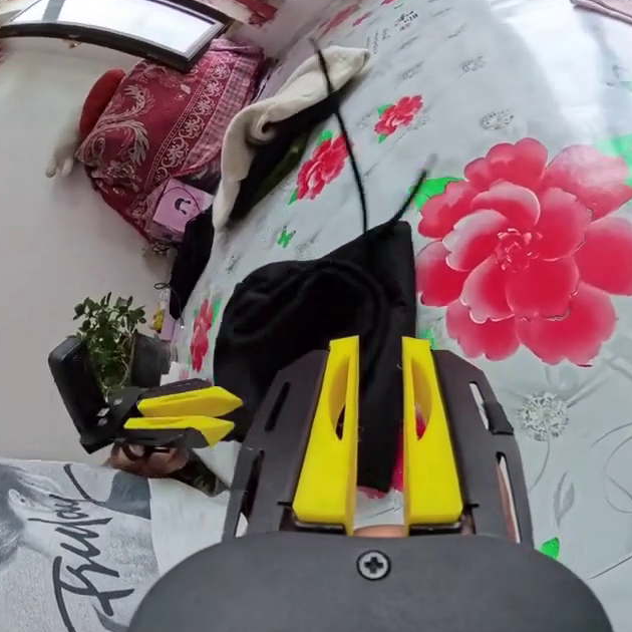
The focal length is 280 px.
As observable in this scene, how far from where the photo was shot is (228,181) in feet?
1.670

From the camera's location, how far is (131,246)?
111.1cm

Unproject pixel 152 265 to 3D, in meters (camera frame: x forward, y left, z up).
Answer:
(1.158, 0.729, 0.236)

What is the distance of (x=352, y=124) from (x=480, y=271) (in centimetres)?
30.8

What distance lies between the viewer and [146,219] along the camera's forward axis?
104.3 cm

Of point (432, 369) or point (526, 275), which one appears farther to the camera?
point (526, 275)

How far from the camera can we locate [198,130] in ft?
2.947

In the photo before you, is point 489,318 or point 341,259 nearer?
point 489,318

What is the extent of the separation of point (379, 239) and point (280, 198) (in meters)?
0.293

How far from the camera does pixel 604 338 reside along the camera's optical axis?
0.092 meters

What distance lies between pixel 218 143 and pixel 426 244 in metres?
1.060

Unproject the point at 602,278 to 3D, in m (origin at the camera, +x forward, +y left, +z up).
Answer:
(0.098, -0.149, 0.026)

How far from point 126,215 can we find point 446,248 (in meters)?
1.345

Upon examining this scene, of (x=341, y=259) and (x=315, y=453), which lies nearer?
(x=315, y=453)

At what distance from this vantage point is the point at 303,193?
397 mm

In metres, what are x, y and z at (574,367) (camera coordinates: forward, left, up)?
(0.102, -0.131, -0.023)

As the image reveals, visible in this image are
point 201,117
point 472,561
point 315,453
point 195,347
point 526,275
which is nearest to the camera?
point 472,561

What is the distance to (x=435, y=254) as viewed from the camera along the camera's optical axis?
194mm

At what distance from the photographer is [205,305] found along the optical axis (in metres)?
0.667

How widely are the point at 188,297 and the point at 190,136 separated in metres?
0.598

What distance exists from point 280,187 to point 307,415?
18.72 inches

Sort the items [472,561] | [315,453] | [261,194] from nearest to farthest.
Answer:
[472,561]
[315,453]
[261,194]

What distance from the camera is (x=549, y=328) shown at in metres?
0.119
